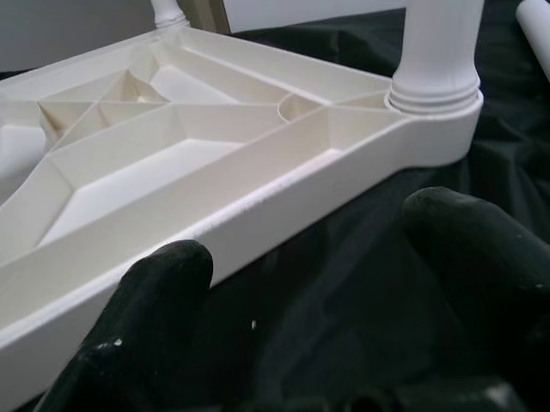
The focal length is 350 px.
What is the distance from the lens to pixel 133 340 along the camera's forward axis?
0.06m

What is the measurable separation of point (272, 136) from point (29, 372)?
0.481 feet

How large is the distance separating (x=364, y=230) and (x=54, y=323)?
5.35 inches

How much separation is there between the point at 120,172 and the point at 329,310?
0.18 metres

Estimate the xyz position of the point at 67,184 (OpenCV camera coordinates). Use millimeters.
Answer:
(-140, -12, 233)

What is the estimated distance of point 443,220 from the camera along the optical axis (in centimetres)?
7.9

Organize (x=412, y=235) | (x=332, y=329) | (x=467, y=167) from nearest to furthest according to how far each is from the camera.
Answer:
(x=412, y=235) → (x=332, y=329) → (x=467, y=167)

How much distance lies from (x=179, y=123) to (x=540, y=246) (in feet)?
0.81

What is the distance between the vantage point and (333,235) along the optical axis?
0.17m

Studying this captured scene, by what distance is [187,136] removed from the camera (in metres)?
0.27

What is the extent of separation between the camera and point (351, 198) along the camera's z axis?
0.18 m

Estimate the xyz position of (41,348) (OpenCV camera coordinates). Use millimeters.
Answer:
(-84, 53, 124)

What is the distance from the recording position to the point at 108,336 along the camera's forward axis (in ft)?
0.20

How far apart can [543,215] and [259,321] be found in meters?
0.14

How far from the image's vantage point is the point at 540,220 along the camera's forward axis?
15.9 centimetres

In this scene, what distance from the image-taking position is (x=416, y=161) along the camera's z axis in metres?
0.19

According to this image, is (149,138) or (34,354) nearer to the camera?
(34,354)

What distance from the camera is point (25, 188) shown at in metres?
0.20

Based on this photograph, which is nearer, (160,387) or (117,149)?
(160,387)

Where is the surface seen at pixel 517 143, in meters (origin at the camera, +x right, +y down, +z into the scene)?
(0.143, -0.035, 0.203)

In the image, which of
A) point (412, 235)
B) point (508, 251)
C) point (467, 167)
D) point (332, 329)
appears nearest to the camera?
point (508, 251)

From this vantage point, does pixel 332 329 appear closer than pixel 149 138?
Yes
